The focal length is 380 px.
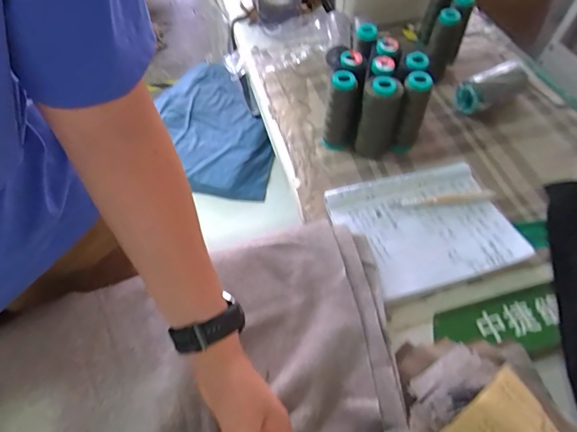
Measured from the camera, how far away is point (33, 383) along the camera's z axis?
39.1 centimetres

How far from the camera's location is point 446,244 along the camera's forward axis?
18.89 inches

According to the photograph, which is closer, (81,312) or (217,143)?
(81,312)

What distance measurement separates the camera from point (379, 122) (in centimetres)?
52.3

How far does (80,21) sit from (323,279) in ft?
1.088

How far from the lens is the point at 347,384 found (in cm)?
38.3

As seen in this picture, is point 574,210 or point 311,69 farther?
point 311,69

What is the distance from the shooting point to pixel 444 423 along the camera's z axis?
32.9 cm

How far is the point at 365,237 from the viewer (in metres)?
0.475

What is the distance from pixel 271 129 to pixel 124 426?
0.451 metres

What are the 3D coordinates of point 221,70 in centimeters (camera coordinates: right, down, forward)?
(-19.4, -42.1, 110.2)

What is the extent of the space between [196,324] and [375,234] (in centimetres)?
25.7

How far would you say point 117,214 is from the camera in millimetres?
314

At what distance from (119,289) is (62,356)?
85mm

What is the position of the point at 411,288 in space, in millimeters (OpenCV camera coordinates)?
(144, 85, 447)

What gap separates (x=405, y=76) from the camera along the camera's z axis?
50.4cm

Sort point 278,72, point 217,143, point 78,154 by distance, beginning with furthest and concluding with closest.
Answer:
point 217,143 → point 278,72 → point 78,154

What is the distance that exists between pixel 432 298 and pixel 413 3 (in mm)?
562

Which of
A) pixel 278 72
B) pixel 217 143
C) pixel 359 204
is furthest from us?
pixel 217 143

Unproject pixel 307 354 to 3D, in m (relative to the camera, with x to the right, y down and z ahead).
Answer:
(0.020, 0.145, 0.399)

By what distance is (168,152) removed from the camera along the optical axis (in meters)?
0.316

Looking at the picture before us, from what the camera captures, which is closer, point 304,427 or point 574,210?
point 304,427

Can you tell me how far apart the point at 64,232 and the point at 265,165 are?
0.585 meters
